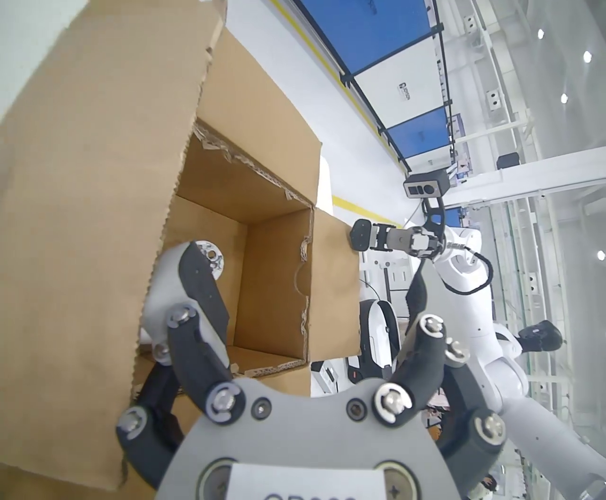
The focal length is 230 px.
### what is distance of the surface at (x=305, y=423) to the camera
Roughly is fine. Use a full sentence.
The camera is separated from the surface at (x=305, y=423) by 55 millimetres.

### quick check: the surface at (x=417, y=313) or the surface at (x=482, y=162) closer to cam? Use a full sentence.
Between the surface at (x=417, y=313) and the surface at (x=482, y=162), the one that comes first in depth is the surface at (x=417, y=313).

### I want the one farther from the camera, the surface at (x=437, y=376) or the surface at (x=362, y=33). Use a full sentence.
Between the surface at (x=437, y=376) and the surface at (x=362, y=33), the object deeper in the scene is the surface at (x=362, y=33).

